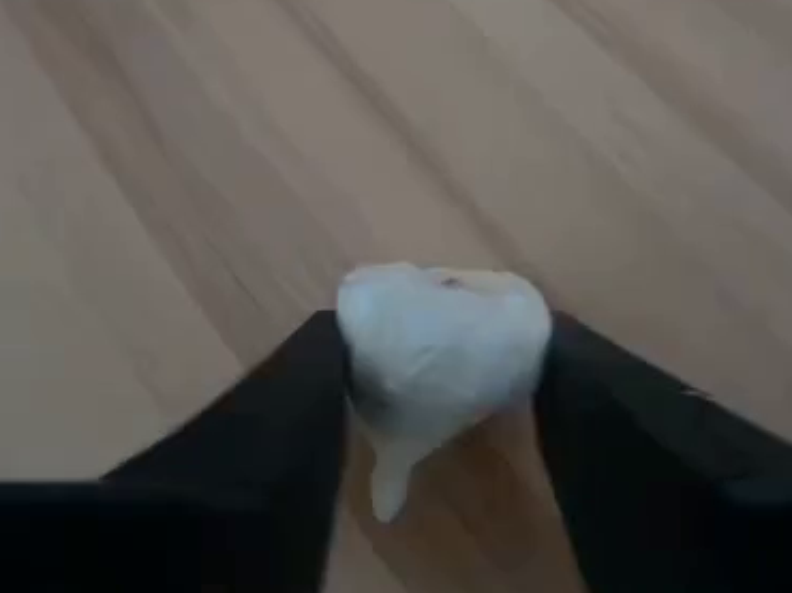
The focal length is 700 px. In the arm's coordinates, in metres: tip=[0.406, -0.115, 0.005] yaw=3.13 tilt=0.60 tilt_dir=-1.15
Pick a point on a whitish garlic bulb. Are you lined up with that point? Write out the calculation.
Whitish garlic bulb: pixel (442, 341)
Spot straight below the gripper: (447, 339)
Error right in the picture ≈ 0.002 m
Error up in the picture ≈ 0.000 m
Picture right, in the arm's axes = (cos(yaw), sin(yaw)) = (cos(3.13), sin(3.13)) = (-1.000, 0.012)
Picture up, in the arm's axes = (-sin(yaw), cos(yaw)) = (-0.012, -1.000)
Move = error right × picture right + error up × picture up = 0.002 × (-1.000, 0.012) + 0.000 × (-0.012, -1.000) = (-0.002, 0.000) m
Target = tip + move = (0.406, -0.115) + (-0.002, 0.000) = (0.404, -0.115) m
Distance to move = √((-0.002)² + 0.000²) = 0.002 m
Lined up (within 0.02 m)? 0.002 < 0.02, so yes
